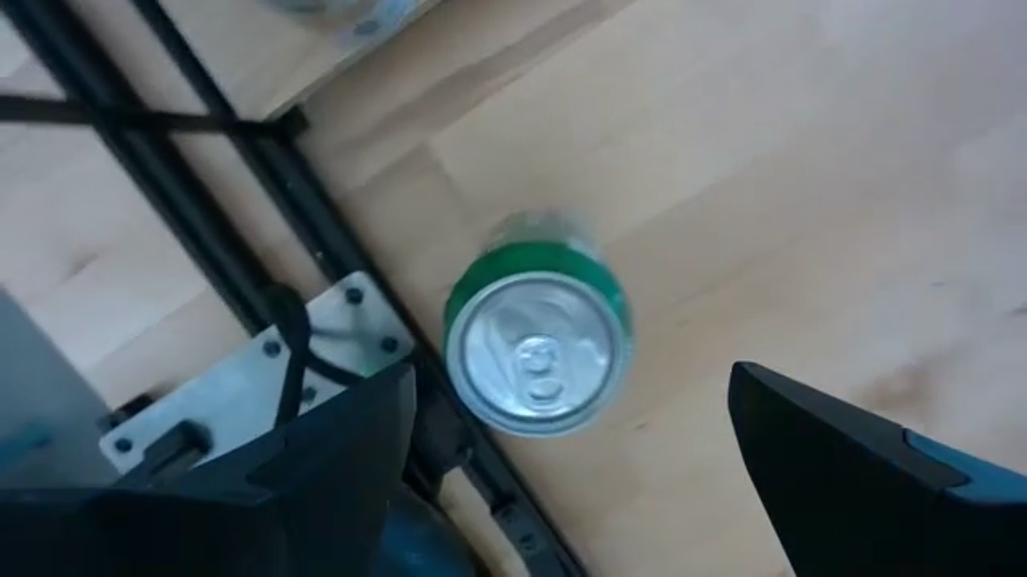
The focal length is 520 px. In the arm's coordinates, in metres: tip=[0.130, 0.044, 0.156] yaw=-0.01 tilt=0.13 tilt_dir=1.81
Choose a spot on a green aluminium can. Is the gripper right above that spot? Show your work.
Green aluminium can: pixel (536, 305)
Spot straight below the gripper: (557, 321)
Offset right in the image: about -0.006 m
Offset up in the image: about 0.005 m
Image right, in the arm's axes = (cos(yaw), sin(yaw)) = (cos(-0.01), sin(-0.01)) = (1.000, -0.010)
Image up, in the arm's axes = (-sin(yaw), cos(yaw)) = (0.010, 1.000)
Move = offset right * image right + offset up * image up = -0.006 * (1.000, -0.010) + 0.005 * (0.010, 1.000) = (-0.006, 0.005) m
Goal = tip + move = (0.130, 0.044) + (-0.006, 0.005) = (0.124, 0.049) m
Distance to move = sqrt((-0.006)^2 + 0.005^2) = 0.008 m
Lined up (within 0.02 m)? 0.008 < 0.02, so yes
